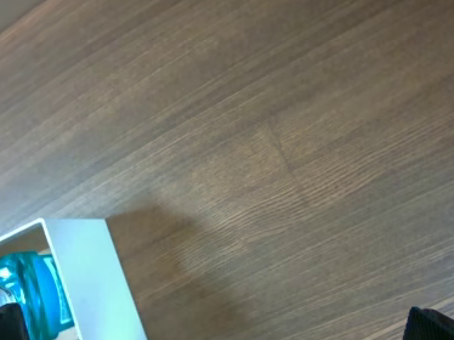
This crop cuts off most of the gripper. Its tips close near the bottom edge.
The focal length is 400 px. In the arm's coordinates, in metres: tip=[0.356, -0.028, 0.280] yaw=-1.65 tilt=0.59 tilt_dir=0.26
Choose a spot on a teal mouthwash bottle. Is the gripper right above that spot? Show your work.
Teal mouthwash bottle: at (26, 283)
Where the gripper would land: (294, 253)
Error right in the picture: about -0.196 m
Error up in the picture: about -0.020 m
Picture right, in the arm's axes = (cos(yaw), sin(yaw)) = (cos(-1.65), sin(-1.65)) = (-0.079, -0.997)
Picture up, in the arm's axes = (-sin(yaw), cos(yaw)) = (0.997, -0.079)
Move = error right * picture right + error up * picture up = -0.196 * (-0.079, -0.997) + (-0.020) * (0.997, -0.079) = (-0.004, 0.197) m
Target = tip + move = (0.356, -0.028) + (-0.004, 0.197) = (0.352, 0.169) m
Length of the move = sqrt((-0.004)^2 + 0.197^2) = 0.197 m
Lined up (within 0.02 m)? 0.197 >= 0.02, so no
